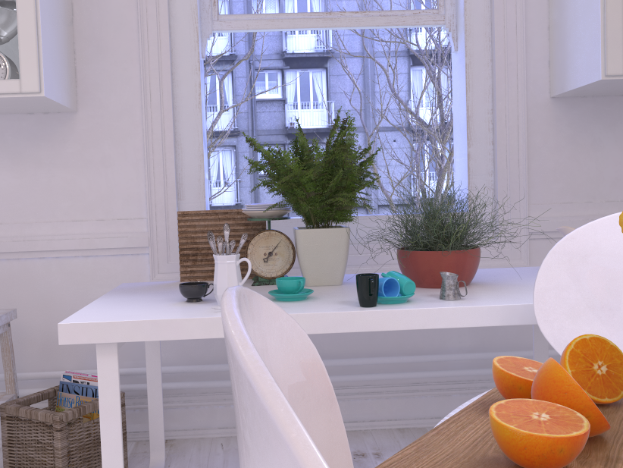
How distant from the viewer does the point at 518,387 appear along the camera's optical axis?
71 cm

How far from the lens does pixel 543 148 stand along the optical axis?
263cm

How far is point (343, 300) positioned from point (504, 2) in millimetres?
1499

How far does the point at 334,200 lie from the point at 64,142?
45.7 inches

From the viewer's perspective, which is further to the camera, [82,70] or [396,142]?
[396,142]

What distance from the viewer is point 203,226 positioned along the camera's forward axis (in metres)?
2.23

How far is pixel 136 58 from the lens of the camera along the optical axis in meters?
2.48

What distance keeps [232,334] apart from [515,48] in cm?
257

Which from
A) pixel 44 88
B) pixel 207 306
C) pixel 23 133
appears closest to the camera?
pixel 207 306

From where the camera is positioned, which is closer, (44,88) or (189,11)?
(44,88)

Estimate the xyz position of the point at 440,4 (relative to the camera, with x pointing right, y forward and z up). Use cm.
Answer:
(51, 270, 91)

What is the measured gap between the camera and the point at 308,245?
198 centimetres

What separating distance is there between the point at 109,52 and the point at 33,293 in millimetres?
950

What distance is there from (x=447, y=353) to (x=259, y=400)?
2499mm

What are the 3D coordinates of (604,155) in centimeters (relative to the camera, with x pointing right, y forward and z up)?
(113, 265, 30)

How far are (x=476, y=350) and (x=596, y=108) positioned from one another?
40.9 inches

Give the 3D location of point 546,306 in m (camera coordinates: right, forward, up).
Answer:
(0.49, 1.43, -0.15)

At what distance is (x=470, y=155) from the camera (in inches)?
104

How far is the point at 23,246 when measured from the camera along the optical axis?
247cm

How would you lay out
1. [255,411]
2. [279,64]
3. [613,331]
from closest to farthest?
1. [255,411]
2. [613,331]
3. [279,64]

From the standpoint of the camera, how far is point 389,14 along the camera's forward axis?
8.83 feet

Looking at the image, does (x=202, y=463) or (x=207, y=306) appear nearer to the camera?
(x=207, y=306)

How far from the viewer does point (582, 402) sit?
0.61 metres
